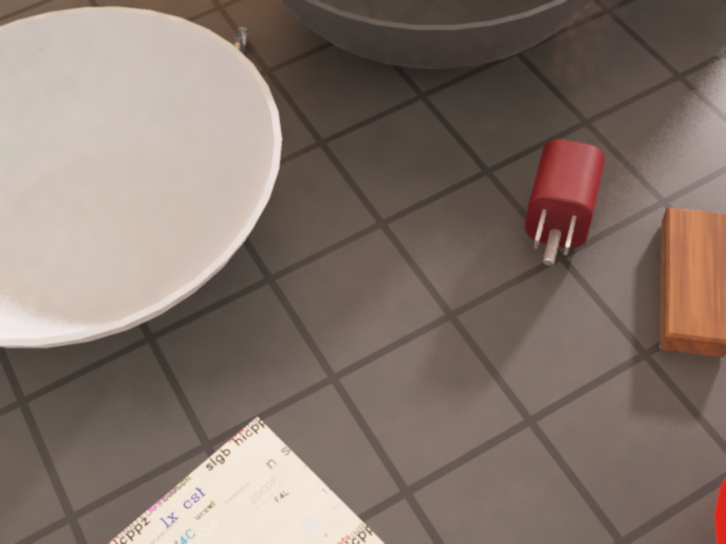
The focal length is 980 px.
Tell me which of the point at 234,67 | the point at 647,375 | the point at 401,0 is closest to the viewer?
the point at 647,375

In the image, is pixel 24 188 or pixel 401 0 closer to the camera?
pixel 24 188

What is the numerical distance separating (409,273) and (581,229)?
0.076 metres

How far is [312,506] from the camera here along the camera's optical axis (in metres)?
0.354

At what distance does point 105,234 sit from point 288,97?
11.7 centimetres

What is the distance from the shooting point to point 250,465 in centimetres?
36.3

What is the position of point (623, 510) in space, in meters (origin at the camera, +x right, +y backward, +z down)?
(0.098, -0.369, 0.090)

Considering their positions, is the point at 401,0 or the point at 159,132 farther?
the point at 401,0

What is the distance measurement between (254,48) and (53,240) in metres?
0.150

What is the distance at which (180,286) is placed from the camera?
0.412 metres

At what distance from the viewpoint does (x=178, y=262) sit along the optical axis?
435 millimetres

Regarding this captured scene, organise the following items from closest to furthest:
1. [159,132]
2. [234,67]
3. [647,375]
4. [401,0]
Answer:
[647,375], [234,67], [159,132], [401,0]

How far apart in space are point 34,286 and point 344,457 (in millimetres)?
160

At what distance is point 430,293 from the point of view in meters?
0.426

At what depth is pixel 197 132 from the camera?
46.5 centimetres

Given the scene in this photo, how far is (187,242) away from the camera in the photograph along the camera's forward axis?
17.36 inches

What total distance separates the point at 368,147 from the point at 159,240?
11.0 cm

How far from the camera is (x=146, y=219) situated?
1.478 feet

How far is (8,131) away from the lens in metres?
0.469

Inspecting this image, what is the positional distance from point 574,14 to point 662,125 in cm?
7.2

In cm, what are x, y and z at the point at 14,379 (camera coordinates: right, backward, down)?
(-14.6, -41.2, 4.5)

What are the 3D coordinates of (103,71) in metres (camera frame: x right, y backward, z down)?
(-0.125, -0.474, -0.097)

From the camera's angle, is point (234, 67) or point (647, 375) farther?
point (234, 67)
